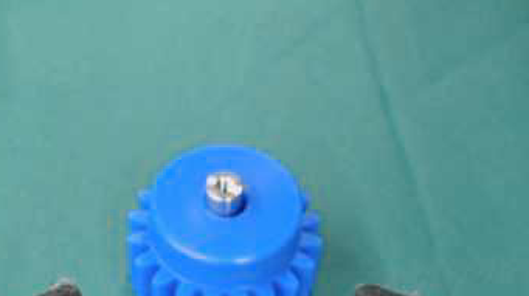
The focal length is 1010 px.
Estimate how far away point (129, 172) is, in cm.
38.5
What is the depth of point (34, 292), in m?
0.352
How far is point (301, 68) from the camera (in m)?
0.420
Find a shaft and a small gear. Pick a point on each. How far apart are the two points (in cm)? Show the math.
Shaft: pixel (224, 191), depth ≈ 31.8 cm
Small gear: pixel (224, 253), depth ≈ 31.2 cm
Gap in the image plane ≈ 2.0 cm
Depth gap = 31.8 − 31.2 = 0.6 cm
Distance = √(gap in the image plane² + depth gap²) = √(2.0² + 0.6²) = 2.1 cm
